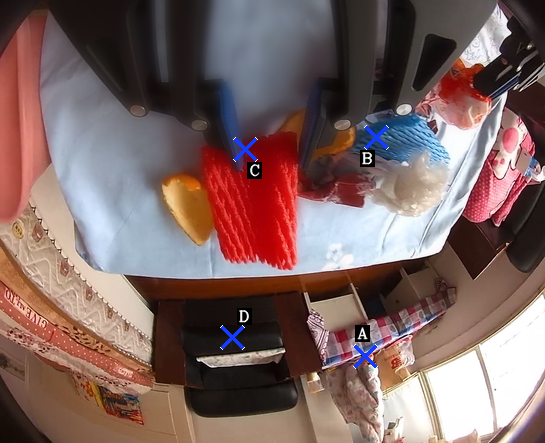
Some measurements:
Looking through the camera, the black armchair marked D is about 0.965 m away.
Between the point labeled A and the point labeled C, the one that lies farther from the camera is the point labeled A.
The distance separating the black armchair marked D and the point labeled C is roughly 1.092 m.
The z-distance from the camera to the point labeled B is 0.108 m.
